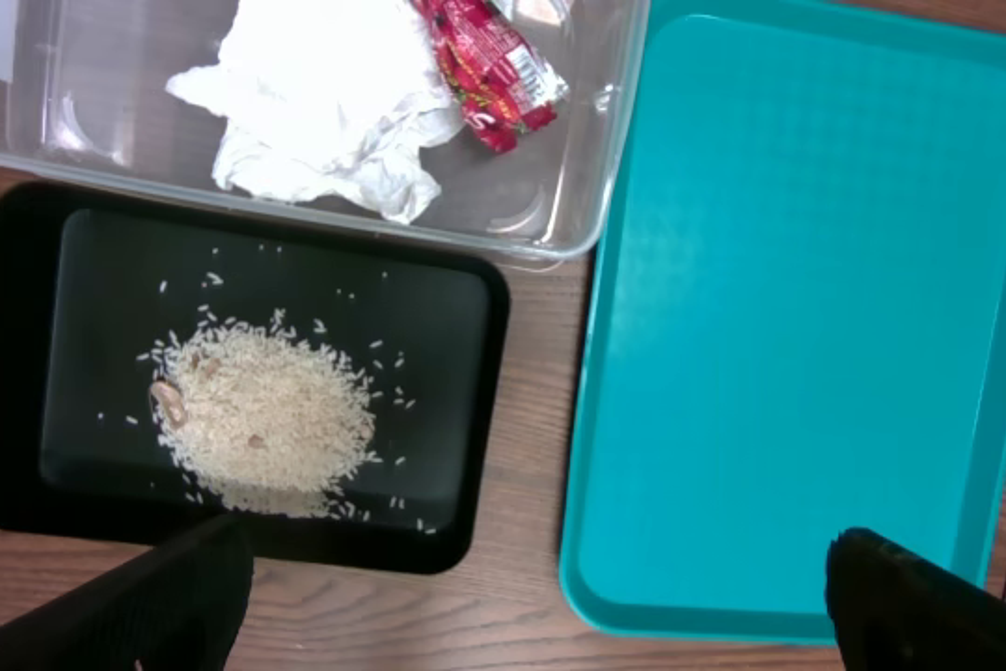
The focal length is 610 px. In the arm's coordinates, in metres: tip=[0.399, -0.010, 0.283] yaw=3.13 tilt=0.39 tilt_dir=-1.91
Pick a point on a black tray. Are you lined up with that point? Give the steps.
Black tray: pixel (69, 472)
Spot straight below the gripper: (480, 352)
Offset right in the image ≈ -0.246 m
Offset up in the image ≈ -0.071 m
Image right, in the arm's axes = (cos(yaw), sin(yaw)) = (cos(3.13), sin(3.13)) = (-1.000, 0.012)
Image up, in the arm's axes = (-sin(yaw), cos(yaw)) = (-0.012, -1.000)
Move = offset right * image right + offset up * image up = -0.246 * (-1.000, 0.012) + (-0.071) * (-0.012, -1.000) = (0.247, 0.068) m
New position = tip + move = (0.399, -0.010) + (0.247, 0.068) = (0.646, 0.058) m
Length of the move = sqrt(0.247^2 + 0.068^2) = 0.256 m
Lined up (within 0.02 m)? 0.256 >= 0.02, so no
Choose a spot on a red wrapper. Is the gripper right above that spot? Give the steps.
Red wrapper: pixel (509, 86)
Spot straight below the gripper: (480, 352)
Offset right in the image ≈ 0.015 m
Offset up in the image ≈ 0.154 m
Image right, in the arm's axes = (cos(yaw), sin(yaw)) = (cos(3.13), sin(3.13)) = (-1.000, 0.012)
Image up, in the arm's axes = (-sin(yaw), cos(yaw)) = (-0.012, -1.000)
Move = offset right * image right + offset up * image up = 0.015 * (-1.000, 0.012) + 0.154 * (-0.012, -1.000) = (-0.017, -0.154) m
New position = tip + move = (0.399, -0.010) + (-0.017, -0.154) = (0.382, -0.164) m
Length of the move = sqrt((-0.017)^2 + (-0.154)^2) = 0.155 m
Lined up (within 0.02 m)? 0.155 >= 0.02, so no
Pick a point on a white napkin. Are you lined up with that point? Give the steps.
White napkin: pixel (326, 90)
Spot straight below the gripper: (480, 352)
Offset right in the image ≈ -0.085 m
Offset up in the image ≈ 0.149 m
Image right, in the arm's axes = (cos(yaw), sin(yaw)) = (cos(3.13), sin(3.13)) = (-1.000, 0.012)
Image up, in the arm's axes = (-sin(yaw), cos(yaw)) = (-0.012, -1.000)
Move = offset right * image right + offset up * image up = -0.085 * (-1.000, 0.012) + 0.149 * (-0.012, -1.000) = (0.083, -0.150) m
New position = tip + move = (0.399, -0.010) + (0.083, -0.150) = (0.482, -0.160) m
Length of the move = sqrt(0.083^2 + (-0.150)^2) = 0.171 m
Lined up (within 0.02 m)? 0.171 >= 0.02, so no
